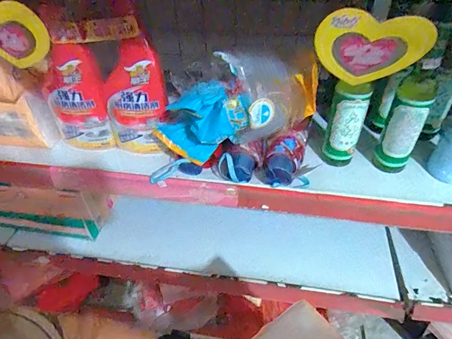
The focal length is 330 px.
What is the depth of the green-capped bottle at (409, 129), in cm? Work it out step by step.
Edges: (425, 76), (384, 172)
True size: about 14.6 cm
Size in the image = sqrt((425 - 384)^2 + (172 - 76)^2) = 104 px
Distance = focal length * true size / size in the image = 330 * 14.6 / 104 = 46.3 cm
